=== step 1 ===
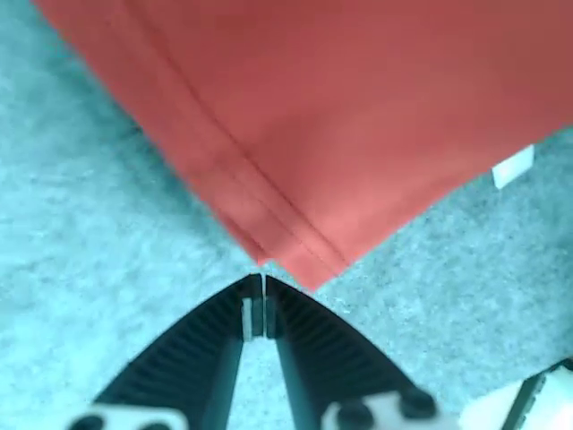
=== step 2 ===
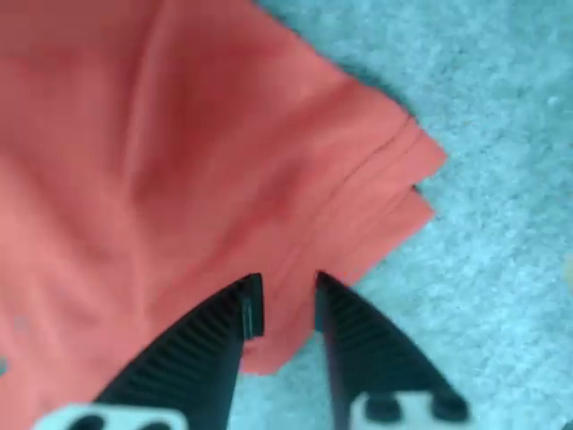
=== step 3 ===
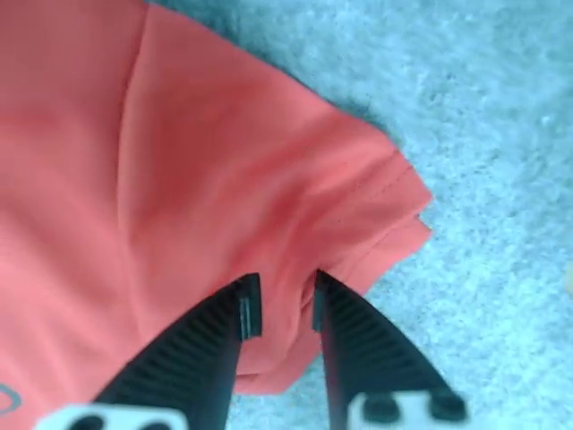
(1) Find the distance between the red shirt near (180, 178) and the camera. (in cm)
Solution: 12.6 cm.
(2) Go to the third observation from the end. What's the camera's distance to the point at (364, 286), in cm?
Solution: 15.9 cm.
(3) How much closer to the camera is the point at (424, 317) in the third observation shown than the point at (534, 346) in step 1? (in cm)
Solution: 3.7 cm.
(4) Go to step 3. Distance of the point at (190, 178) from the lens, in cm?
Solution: 12.6 cm.
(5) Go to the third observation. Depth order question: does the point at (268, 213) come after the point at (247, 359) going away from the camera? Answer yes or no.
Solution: No.
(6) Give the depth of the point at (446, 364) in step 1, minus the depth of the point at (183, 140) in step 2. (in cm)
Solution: 5.4 cm.
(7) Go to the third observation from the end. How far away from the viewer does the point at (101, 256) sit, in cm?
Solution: 12.9 cm.
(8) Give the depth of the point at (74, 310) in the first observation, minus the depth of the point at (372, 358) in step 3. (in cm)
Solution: 4.6 cm.
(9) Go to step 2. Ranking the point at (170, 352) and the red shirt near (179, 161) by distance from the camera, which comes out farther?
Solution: The red shirt near (179, 161).
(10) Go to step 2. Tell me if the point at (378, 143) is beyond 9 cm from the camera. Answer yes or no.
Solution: Yes.
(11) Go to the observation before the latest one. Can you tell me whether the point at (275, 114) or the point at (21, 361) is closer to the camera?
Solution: The point at (275, 114).
